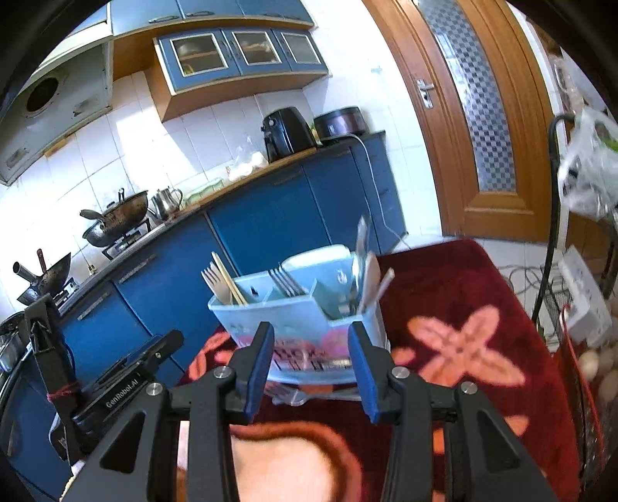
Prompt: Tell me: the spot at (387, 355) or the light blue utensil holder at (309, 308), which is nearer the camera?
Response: the spot at (387, 355)

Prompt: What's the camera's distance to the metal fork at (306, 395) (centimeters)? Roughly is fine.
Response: 26 cm

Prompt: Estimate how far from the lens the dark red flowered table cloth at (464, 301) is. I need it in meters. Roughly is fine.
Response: 0.30 m

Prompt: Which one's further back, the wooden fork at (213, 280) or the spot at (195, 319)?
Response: the spot at (195, 319)

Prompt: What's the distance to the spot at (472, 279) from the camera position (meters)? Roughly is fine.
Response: 0.32 m

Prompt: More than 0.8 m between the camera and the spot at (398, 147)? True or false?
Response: true

